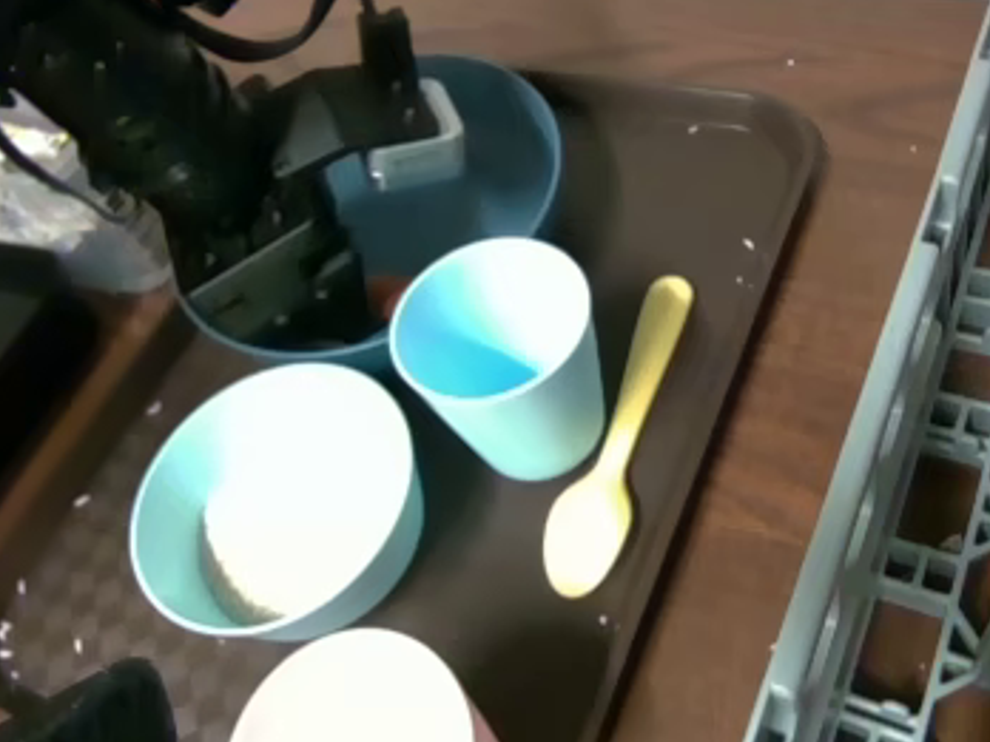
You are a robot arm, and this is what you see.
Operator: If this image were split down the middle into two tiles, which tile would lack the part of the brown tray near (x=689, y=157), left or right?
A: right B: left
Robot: B
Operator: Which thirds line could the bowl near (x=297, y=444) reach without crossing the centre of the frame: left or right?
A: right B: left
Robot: B
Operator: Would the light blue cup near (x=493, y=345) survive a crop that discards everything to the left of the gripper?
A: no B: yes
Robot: A
